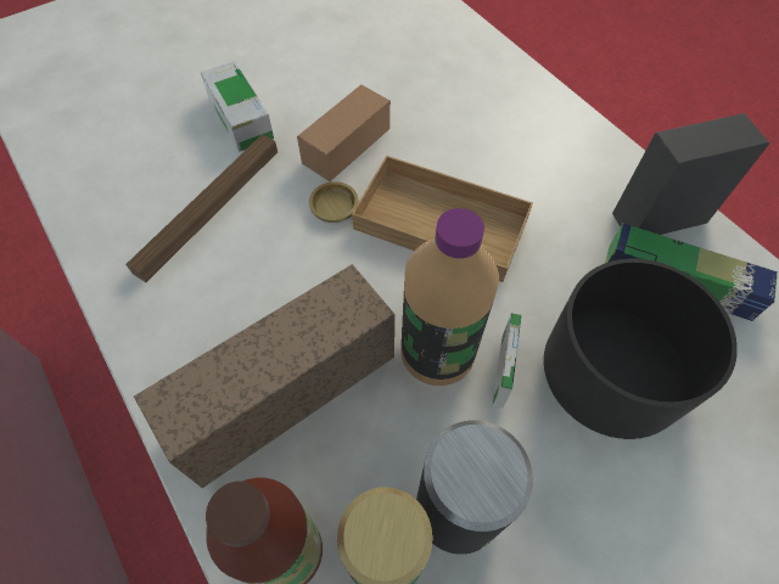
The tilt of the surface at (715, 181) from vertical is 0°.
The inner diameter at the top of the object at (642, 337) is 0.12 metres.
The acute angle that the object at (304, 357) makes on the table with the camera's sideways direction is 37°.
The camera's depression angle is 59°.
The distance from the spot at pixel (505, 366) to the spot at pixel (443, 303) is 0.11 metres.
